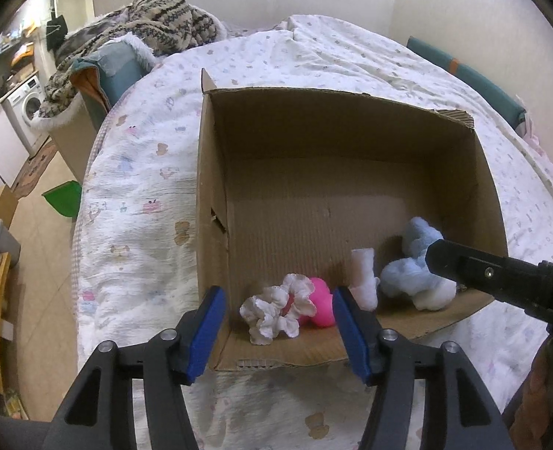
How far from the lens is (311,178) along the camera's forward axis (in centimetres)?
24.0

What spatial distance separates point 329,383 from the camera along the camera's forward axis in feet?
0.529

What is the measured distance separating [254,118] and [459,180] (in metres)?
0.243

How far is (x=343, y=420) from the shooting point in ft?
0.460

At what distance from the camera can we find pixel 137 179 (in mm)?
261

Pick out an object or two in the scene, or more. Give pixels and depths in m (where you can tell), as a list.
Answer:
- open cardboard box (319, 134): 0.201 m
- pink rubber toy (320, 304): 0.169 m
- washing machine (27, 104)
- patterned knit blanket (153, 19)
- white ruffled scrunchie (278, 313): 0.159 m
- light blue plush (415, 271): 0.163 m

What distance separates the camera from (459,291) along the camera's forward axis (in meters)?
0.188

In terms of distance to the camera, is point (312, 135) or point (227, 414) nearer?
point (227, 414)

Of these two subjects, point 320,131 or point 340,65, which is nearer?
point 320,131

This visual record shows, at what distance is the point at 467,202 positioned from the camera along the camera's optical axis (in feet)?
0.645

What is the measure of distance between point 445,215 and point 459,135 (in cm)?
10.5

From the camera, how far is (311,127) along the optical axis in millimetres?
190

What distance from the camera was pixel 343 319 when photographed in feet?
0.310

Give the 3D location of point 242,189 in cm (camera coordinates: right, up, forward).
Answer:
(-3.5, 3.6, 23.1)

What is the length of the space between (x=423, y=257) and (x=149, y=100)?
0.467 meters

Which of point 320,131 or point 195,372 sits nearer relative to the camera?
point 195,372

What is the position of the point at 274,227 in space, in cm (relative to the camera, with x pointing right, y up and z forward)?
(-0.2, -0.2, 22.3)

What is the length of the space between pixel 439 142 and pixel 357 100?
13.5 cm
